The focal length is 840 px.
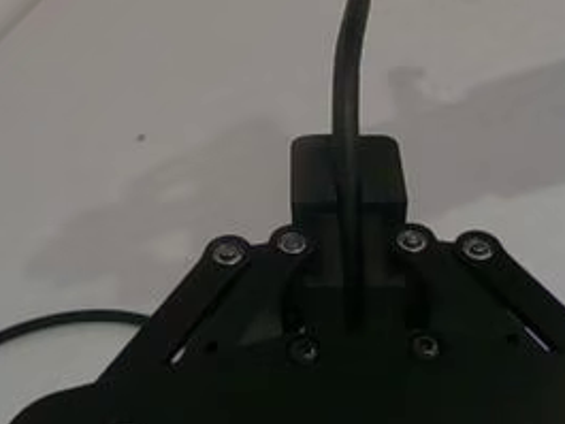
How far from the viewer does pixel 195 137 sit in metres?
0.408

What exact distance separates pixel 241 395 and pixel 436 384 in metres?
0.025

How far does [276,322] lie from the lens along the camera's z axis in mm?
138

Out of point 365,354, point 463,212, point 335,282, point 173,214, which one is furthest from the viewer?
point 173,214

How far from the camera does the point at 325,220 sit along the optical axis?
154 mm

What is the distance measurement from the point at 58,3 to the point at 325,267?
0.445 m

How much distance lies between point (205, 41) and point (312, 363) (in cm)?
35.9

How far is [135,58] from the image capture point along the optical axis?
18.44 inches

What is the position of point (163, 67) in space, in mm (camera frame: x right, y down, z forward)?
(-64, -79, 454)

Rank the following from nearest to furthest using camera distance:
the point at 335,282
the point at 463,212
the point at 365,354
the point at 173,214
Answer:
the point at 365,354 < the point at 335,282 < the point at 463,212 < the point at 173,214

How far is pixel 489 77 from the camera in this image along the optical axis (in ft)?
1.183

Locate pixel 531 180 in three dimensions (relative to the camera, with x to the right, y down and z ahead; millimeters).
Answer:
(96, -12, 321)

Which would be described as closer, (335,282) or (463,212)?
(335,282)

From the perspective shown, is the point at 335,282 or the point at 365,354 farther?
the point at 335,282

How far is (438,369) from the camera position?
11.3 cm

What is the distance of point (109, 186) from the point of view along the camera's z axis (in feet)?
1.341

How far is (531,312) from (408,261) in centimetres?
2.2

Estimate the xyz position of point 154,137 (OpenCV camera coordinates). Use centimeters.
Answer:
(-6.3, -3.8, 42.0)

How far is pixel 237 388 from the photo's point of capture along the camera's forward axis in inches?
4.43

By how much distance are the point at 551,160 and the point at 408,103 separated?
7.3 cm

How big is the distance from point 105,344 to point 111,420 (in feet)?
0.814

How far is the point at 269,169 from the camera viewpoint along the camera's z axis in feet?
1.234

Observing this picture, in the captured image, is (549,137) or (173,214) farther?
(173,214)
